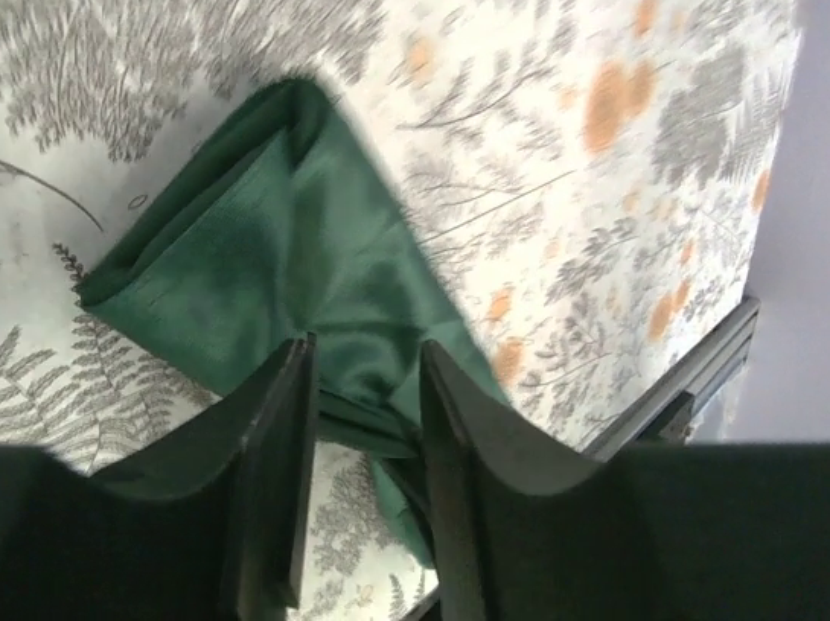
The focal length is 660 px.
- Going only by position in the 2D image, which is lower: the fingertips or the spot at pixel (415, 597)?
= The spot at pixel (415, 597)
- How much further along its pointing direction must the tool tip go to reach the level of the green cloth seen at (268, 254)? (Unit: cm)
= 4.3
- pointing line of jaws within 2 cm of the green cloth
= No
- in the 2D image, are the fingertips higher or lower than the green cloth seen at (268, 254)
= Lower
